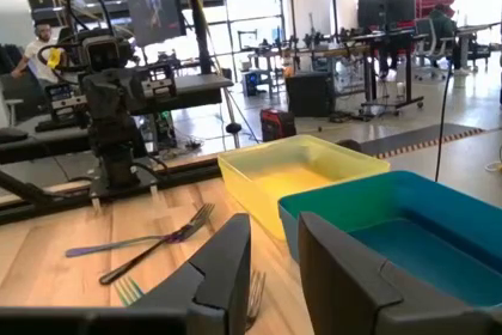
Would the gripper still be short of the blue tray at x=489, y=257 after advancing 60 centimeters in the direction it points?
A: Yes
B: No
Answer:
B
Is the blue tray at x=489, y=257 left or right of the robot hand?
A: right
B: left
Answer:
A
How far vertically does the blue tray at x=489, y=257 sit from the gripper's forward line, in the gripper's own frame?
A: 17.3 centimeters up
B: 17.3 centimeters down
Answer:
B
